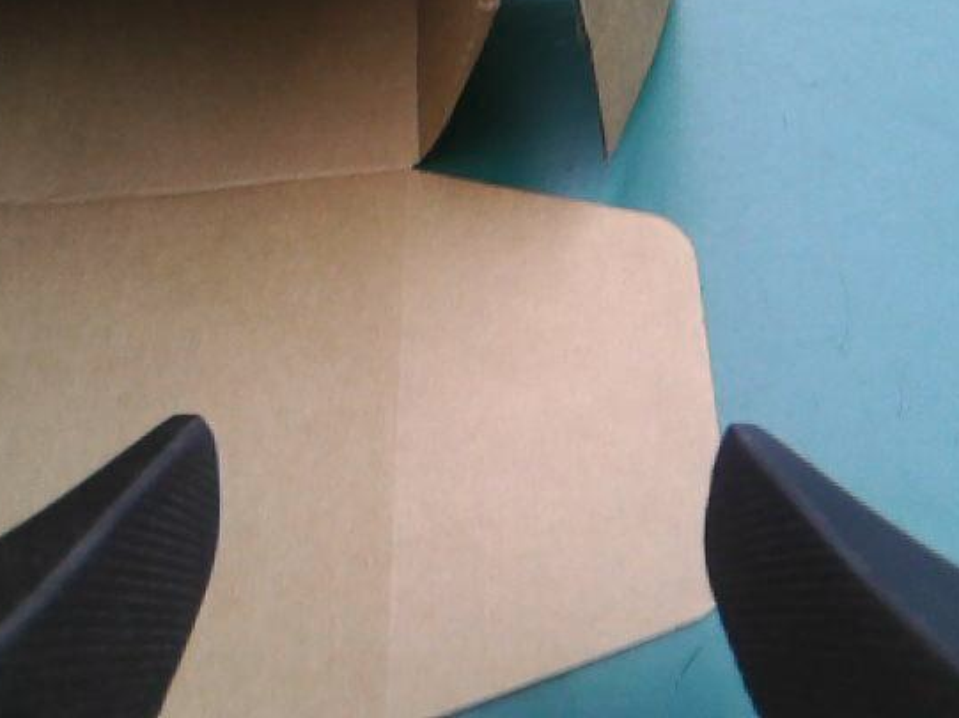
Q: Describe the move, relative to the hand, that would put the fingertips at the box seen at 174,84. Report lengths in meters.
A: 0.115 meters to the left; 0.010 meters up; 0.254 meters forward.
